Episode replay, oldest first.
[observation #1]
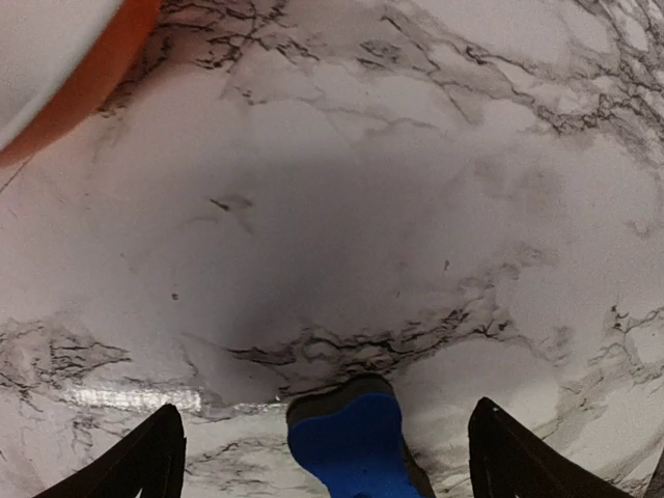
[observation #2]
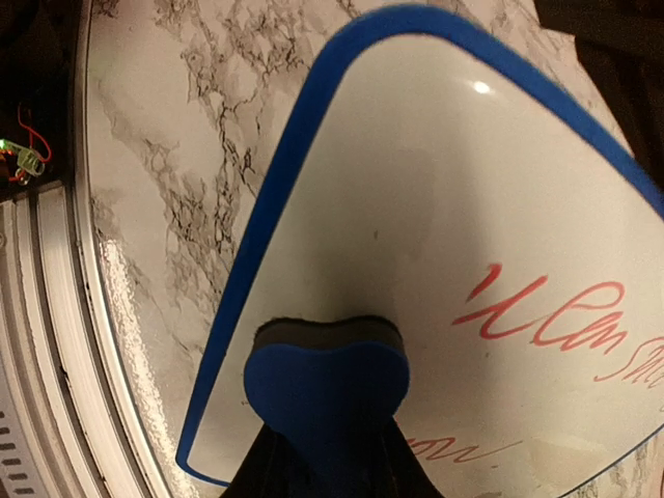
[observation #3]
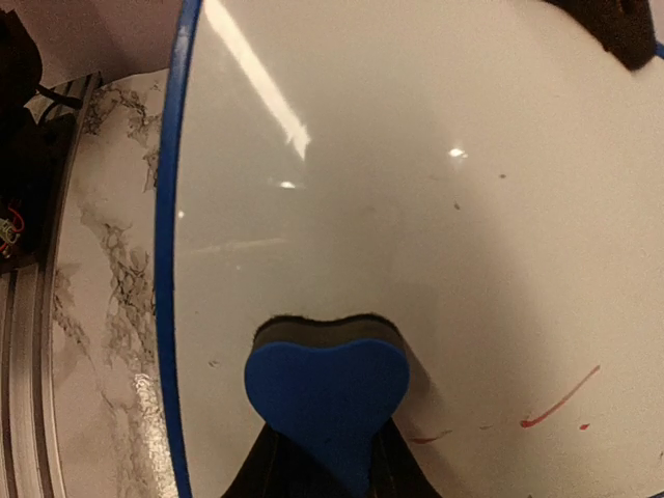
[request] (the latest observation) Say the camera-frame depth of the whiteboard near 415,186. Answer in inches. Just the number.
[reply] 3.5
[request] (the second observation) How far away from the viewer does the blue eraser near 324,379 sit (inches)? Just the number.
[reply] 2.9
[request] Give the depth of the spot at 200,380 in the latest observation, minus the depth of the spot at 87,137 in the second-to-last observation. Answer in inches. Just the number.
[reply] -4.0
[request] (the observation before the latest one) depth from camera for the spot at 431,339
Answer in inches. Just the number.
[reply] 3.5
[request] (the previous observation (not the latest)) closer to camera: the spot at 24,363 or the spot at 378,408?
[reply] spot at 378,408
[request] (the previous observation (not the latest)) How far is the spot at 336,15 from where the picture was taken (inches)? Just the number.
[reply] 10.7
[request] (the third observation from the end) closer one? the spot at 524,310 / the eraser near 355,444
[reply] eraser near 355,444
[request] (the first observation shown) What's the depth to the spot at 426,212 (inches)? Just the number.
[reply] 4.6
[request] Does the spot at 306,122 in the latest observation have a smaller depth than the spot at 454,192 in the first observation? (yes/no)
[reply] yes
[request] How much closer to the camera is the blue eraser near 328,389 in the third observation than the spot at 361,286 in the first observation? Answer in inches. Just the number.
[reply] 1.7
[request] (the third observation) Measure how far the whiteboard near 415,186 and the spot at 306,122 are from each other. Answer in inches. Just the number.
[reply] 1.2
